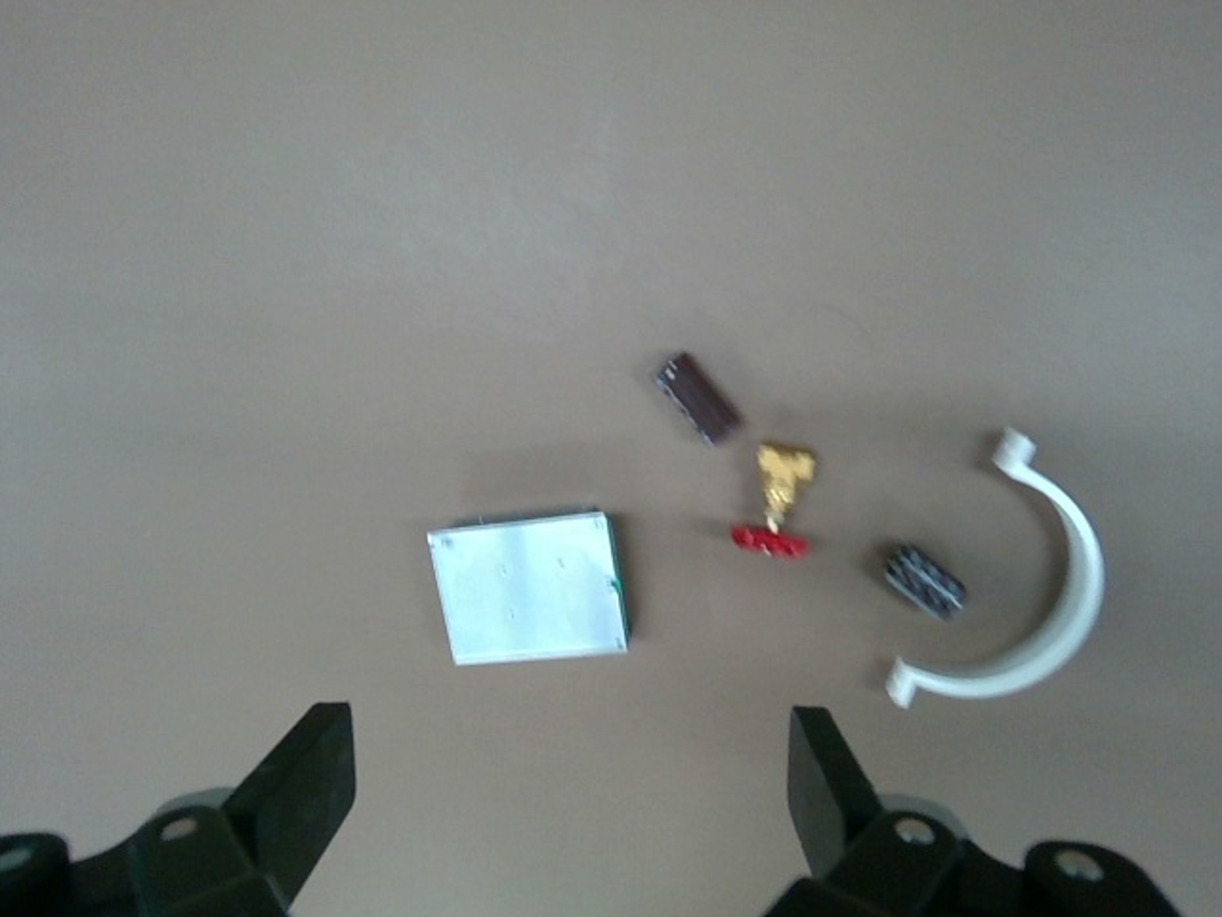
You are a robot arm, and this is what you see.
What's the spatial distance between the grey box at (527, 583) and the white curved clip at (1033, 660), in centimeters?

34.6 cm

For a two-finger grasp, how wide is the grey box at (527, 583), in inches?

5.2 in

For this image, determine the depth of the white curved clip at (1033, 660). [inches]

19.4 in

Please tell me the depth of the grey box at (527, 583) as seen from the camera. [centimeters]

51.6 cm

